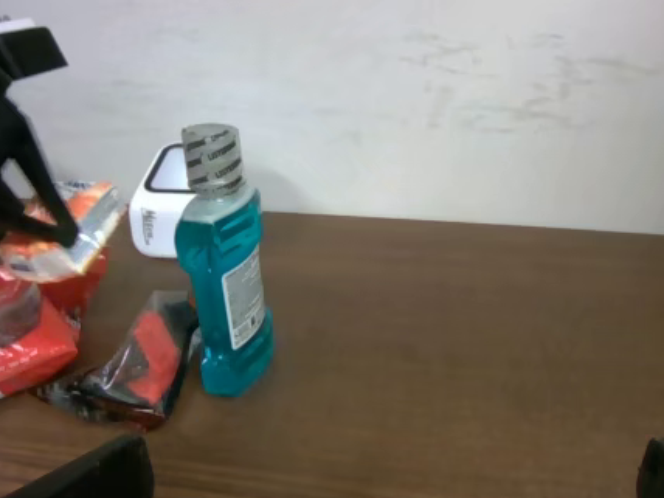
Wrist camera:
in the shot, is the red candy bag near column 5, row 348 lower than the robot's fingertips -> No.
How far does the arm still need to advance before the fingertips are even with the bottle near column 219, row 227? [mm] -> Looking down the gripper's axis, the fingertips are behind the bottle near column 219, row 227 by 200 mm.
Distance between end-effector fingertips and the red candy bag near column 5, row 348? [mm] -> The gap between the jaw tips and the red candy bag near column 5, row 348 is about 339 mm.
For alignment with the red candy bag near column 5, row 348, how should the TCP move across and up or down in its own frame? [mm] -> To line the gripper up with the red candy bag near column 5, row 348 in its own frame, it should move 252 mm to the left and 105 mm down.
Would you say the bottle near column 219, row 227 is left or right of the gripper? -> From the hand's current position, the bottle near column 219, row 227 is to the left.
